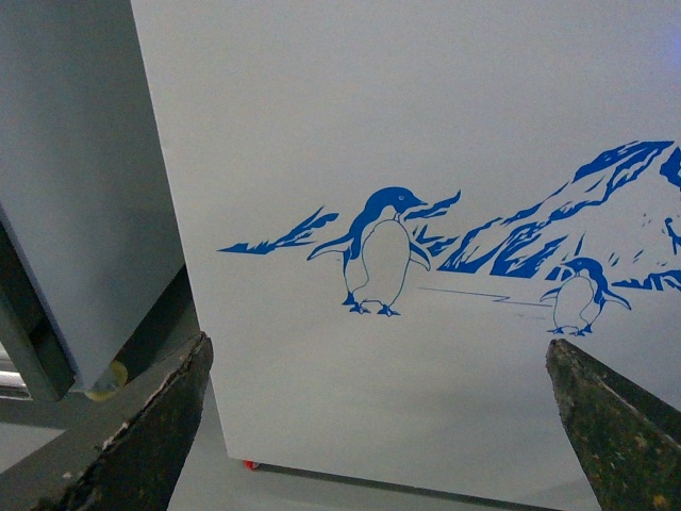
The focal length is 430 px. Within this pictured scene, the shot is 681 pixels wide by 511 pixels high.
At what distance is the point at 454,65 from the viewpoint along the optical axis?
0.871 feet

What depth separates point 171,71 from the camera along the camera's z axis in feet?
0.948

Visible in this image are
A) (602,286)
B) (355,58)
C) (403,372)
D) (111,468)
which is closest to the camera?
(111,468)

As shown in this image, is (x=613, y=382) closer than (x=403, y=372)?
Yes

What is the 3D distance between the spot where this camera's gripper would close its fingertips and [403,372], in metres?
0.313

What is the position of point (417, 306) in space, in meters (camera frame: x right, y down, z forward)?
(0.065, 0.038, 0.359)

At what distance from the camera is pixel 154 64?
28.8cm

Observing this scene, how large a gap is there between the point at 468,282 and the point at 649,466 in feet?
0.905

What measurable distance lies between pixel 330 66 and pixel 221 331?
25.8 centimetres

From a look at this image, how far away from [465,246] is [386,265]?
0.207ft

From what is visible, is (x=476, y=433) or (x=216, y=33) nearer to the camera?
(x=216, y=33)

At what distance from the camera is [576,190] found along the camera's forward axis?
295 millimetres

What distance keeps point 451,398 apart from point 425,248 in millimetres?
167

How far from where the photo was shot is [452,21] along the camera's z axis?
0.255 m

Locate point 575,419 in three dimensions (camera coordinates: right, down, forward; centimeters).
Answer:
(4.9, 3.3, 8.9)

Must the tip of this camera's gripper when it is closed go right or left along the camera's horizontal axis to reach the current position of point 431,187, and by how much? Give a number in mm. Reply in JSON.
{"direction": "right", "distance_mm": 57}

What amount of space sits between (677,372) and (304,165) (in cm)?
35.3

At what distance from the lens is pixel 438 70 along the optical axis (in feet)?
0.879

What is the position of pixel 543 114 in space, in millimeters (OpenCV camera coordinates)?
(132, -95, 274)

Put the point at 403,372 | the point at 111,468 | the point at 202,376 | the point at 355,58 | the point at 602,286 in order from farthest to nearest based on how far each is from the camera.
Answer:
the point at 403,372, the point at 602,286, the point at 355,58, the point at 202,376, the point at 111,468

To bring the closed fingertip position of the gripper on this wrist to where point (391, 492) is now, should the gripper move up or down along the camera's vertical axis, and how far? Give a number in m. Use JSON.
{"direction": "down", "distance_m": 0.264}

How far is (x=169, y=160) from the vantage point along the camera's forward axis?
324mm

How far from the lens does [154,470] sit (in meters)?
0.076

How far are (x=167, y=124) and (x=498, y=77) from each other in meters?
0.230

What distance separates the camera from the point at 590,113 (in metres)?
0.270

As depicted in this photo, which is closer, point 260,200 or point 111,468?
point 111,468

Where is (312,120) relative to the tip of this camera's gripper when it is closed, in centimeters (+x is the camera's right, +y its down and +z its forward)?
(-2.8, -11.8, 19.1)
